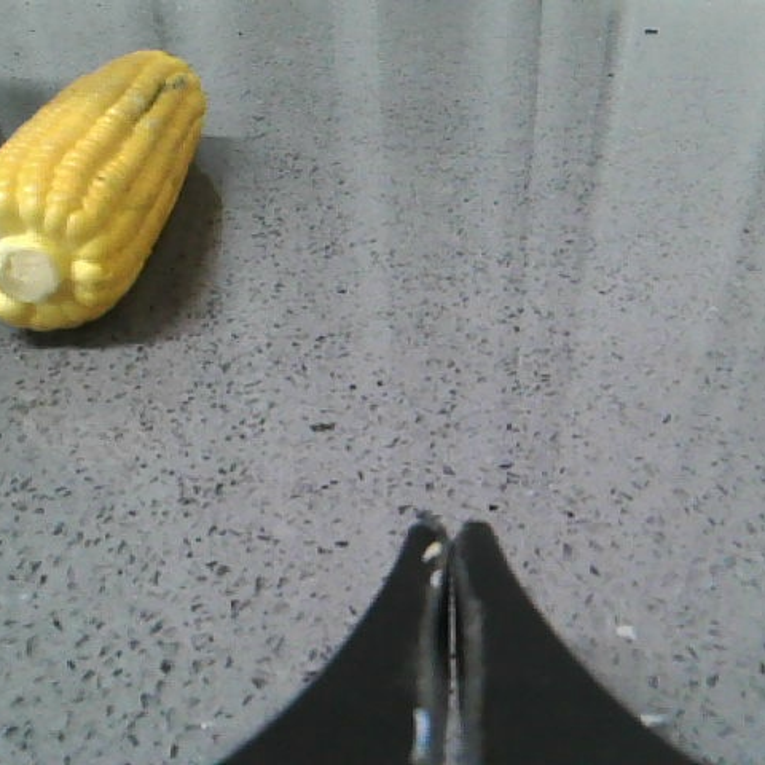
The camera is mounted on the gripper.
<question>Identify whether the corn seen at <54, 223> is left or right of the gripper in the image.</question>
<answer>left</answer>
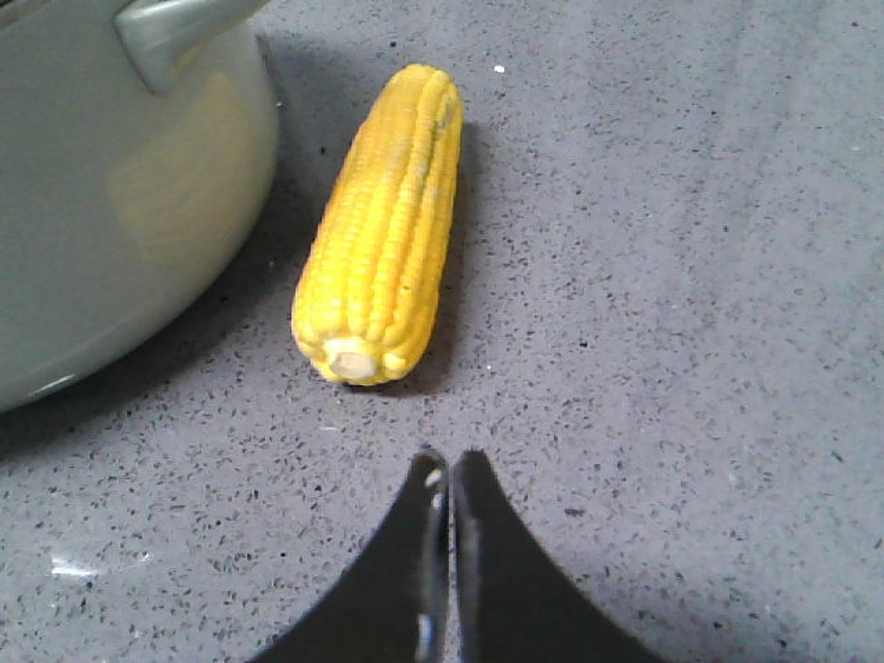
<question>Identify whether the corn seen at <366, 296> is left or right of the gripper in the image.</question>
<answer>left</answer>
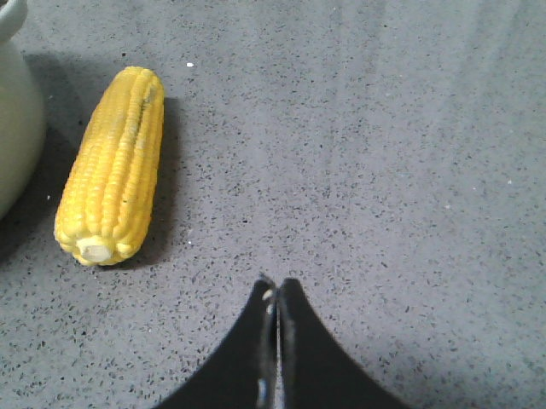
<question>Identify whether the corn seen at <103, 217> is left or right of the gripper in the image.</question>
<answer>left</answer>
